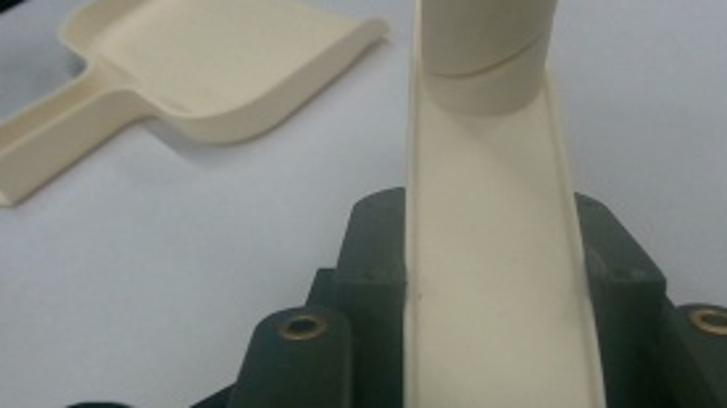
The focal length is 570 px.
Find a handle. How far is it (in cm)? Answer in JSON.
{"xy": [1, 164], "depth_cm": 23.8}
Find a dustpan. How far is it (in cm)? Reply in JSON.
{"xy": [206, 53], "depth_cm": 29.8}
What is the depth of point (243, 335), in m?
0.186
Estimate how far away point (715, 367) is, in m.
0.064
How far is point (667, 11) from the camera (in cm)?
25.1
